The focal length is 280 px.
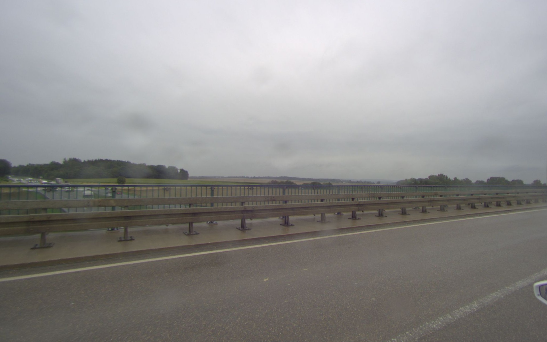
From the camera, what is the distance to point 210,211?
6.50 meters

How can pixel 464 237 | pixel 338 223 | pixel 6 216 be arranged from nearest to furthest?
pixel 6 216, pixel 464 237, pixel 338 223

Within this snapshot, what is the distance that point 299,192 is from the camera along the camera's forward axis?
8.12 metres

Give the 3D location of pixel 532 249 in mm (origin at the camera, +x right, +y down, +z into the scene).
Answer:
(5252, 1500, 5727)

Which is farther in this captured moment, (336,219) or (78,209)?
(336,219)

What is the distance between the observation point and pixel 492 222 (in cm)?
882

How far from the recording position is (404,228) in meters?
7.66

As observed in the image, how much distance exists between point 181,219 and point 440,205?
1087cm

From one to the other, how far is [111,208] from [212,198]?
2.26m

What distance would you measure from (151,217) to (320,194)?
15.5ft

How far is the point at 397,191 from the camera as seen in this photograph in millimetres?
10455

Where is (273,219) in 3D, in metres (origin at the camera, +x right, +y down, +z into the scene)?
(-0.07, 1.29, 8.12)

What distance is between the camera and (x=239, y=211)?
6901 millimetres

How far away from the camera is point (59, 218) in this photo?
5.02 m

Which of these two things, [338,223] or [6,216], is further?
[338,223]

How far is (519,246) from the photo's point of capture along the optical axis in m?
5.82

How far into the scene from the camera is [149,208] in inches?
226

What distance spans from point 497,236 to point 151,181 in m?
8.43

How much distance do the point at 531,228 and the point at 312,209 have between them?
642 cm

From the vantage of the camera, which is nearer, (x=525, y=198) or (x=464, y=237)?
(x=464, y=237)

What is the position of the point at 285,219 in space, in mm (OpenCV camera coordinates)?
(279, 1249, 7834)

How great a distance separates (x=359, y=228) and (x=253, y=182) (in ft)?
10.4

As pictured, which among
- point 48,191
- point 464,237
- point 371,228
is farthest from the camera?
point 371,228
